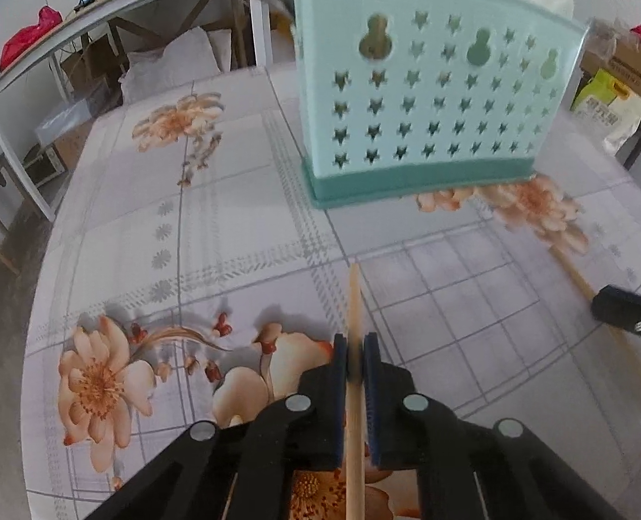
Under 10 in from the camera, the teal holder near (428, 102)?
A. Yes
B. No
A
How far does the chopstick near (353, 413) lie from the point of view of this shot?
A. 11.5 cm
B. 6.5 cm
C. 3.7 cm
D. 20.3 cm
A
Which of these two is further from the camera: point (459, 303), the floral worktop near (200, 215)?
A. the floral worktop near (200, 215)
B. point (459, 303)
A
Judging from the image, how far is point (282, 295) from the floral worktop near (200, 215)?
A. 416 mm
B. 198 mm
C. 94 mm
C
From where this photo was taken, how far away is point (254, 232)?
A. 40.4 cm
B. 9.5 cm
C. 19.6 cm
C
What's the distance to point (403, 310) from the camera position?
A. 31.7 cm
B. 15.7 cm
B
